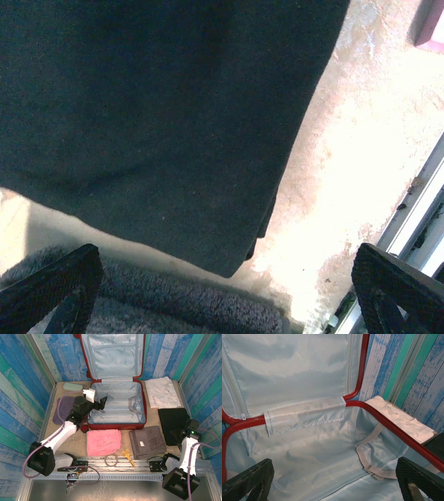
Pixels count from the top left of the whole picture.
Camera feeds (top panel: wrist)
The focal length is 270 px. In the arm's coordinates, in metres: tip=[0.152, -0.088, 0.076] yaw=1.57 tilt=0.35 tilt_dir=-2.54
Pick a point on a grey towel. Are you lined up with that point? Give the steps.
Grey towel: pixel (173, 306)
Where the gripper would land: (248, 201)
Offset right in the picture ≈ -0.046 m
Offset up in the picture ≈ -0.071 m
Picture right, in the arm's axes = (cos(yaw), sin(yaw)) = (cos(1.57), sin(1.57)) = (0.001, 1.000)
Picture up, in the arm's axes = (-sin(yaw), cos(yaw)) = (-1.000, 0.001)
Move = offset right · picture right + offset up · picture up = -0.046 · (0.001, 1.000) + (-0.071) · (-1.000, 0.001) = (0.071, -0.046) m
Target = tip + move = (0.152, -0.088) + (0.071, -0.046) = (0.223, -0.134) m
Distance to move = √(0.071² + (-0.046)²) = 0.085 m
Lined up (within 0.02 m)? 0.085 ≥ 0.02, so no
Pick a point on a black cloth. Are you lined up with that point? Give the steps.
Black cloth: pixel (153, 118)
Where the gripper would land: (248, 201)
Offset right in the picture ≈ -0.057 m
Offset up in the picture ≈ 0.047 m
Picture right, in the arm's axes = (cos(yaw), sin(yaw)) = (cos(1.57), sin(1.57)) = (0.001, 1.000)
Picture up, in the arm's axes = (-sin(yaw), cos(yaw)) = (-1.000, 0.001)
Move = offset right · picture right + offset up · picture up = -0.057 · (0.001, 1.000) + 0.047 · (-1.000, 0.001) = (-0.047, -0.057) m
Target = tip + move = (0.152, -0.088) + (-0.047, -0.057) = (0.105, -0.145) m
Distance to move = √((-0.047)² + (-0.057)²) = 0.074 m
Lined up (within 0.02 m)? 0.074 ≥ 0.02, so no
